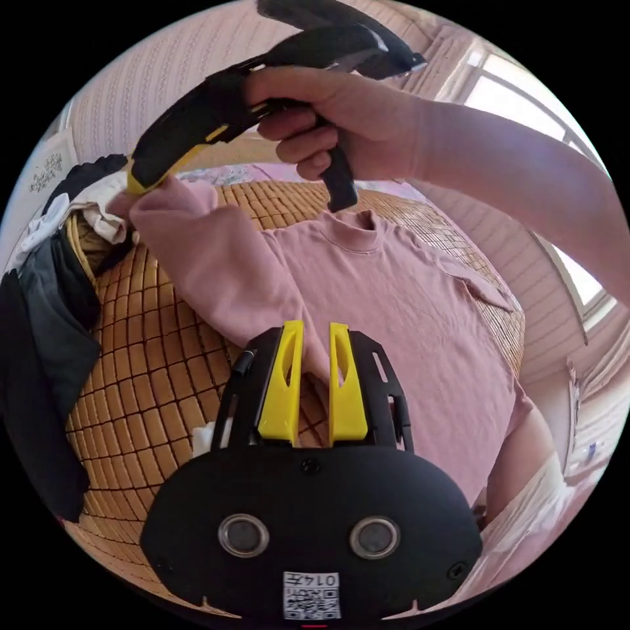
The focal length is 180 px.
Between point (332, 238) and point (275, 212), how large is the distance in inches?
5.70

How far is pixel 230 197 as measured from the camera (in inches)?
13.89

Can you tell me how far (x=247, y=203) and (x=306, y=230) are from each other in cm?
18.1

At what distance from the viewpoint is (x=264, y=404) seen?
0.069m

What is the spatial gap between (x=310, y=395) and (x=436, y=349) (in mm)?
220

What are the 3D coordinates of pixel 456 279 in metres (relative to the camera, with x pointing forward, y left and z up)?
(0.402, -0.367, 0.112)

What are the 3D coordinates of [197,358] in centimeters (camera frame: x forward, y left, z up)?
(18.1, 13.8, -4.2)

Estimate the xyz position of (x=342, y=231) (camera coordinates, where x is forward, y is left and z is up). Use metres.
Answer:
(0.324, -0.045, 0.171)

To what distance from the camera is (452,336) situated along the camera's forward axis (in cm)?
29.5

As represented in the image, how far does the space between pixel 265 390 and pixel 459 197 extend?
187.9cm

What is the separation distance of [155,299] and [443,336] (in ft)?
1.539

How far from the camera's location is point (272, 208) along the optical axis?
1.166ft

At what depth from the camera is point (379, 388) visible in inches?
3.04

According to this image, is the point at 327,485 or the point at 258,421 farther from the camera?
the point at 258,421

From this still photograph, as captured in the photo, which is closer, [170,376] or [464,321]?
[170,376]

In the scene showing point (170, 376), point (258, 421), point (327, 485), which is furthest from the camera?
point (170, 376)

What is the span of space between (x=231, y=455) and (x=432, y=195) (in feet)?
6.449

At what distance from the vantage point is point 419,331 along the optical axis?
0.911 ft

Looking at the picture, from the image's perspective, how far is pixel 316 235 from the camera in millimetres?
310

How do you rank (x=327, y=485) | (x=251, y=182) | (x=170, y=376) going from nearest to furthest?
1. (x=327, y=485)
2. (x=170, y=376)
3. (x=251, y=182)

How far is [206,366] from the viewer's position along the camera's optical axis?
180 mm

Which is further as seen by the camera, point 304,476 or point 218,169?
point 218,169

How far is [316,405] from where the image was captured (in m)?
0.192
